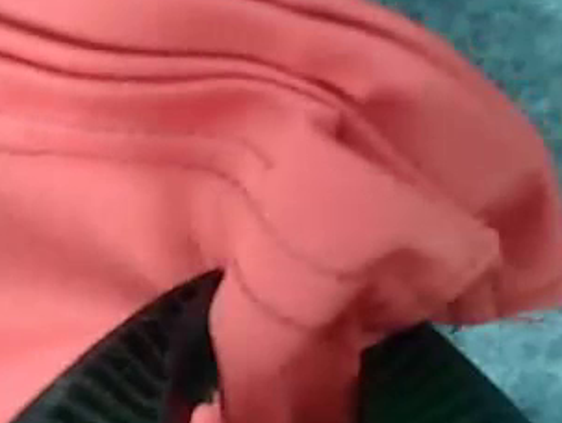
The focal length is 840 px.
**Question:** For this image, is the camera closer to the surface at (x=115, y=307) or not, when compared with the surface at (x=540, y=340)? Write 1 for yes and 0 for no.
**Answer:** 0

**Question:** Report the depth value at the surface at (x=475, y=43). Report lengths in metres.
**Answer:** 0.10 m

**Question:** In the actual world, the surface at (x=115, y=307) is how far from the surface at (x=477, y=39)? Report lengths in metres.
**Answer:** 0.08 m

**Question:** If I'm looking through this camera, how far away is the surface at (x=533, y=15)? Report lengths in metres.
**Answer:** 0.10 m

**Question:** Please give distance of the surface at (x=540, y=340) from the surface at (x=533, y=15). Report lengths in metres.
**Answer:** 0.04 m

